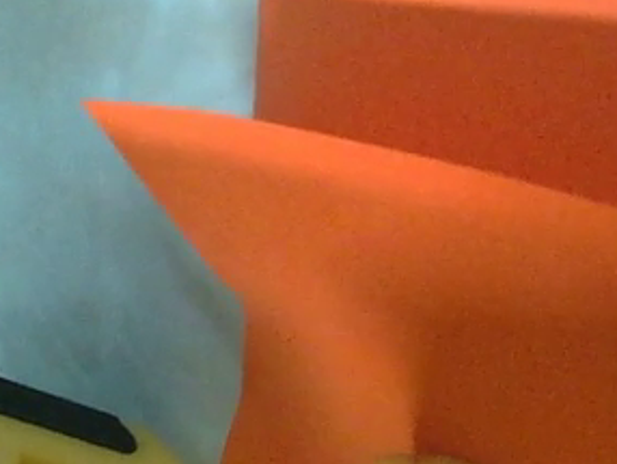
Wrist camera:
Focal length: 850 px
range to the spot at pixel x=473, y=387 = 0.084 m
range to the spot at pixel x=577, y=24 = 0.070 m
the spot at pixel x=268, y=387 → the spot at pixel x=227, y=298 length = 0.013 m
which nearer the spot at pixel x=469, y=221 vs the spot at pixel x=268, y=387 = the spot at pixel x=469, y=221
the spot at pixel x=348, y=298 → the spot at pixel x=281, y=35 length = 0.031 m
